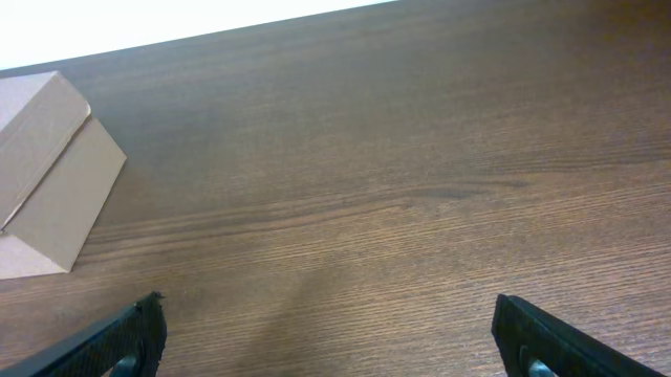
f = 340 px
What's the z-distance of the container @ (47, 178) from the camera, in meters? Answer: about 0.255 m
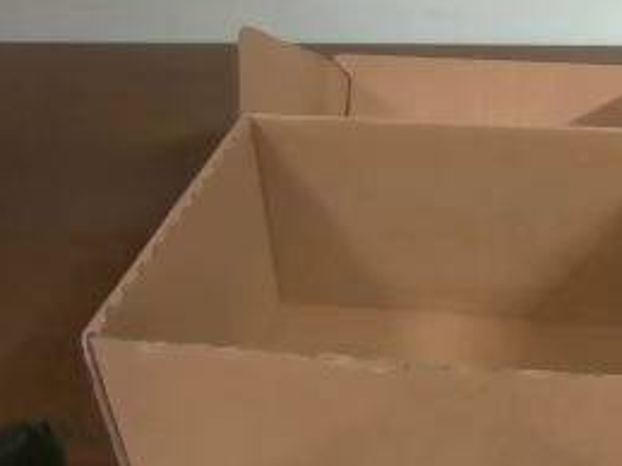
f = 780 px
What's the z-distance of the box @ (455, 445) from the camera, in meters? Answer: about 0.218 m
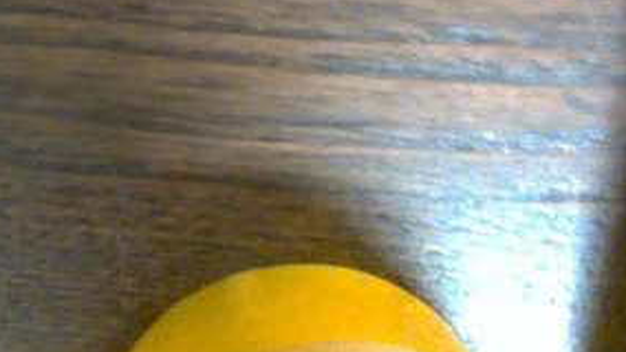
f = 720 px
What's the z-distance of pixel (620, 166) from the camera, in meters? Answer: about 0.095 m
